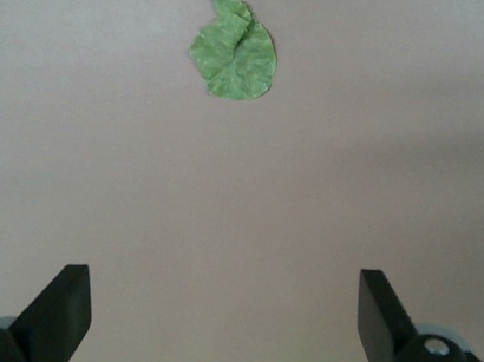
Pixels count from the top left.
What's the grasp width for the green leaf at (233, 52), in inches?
~4.2 in
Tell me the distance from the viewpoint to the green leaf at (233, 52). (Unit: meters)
~0.599 m
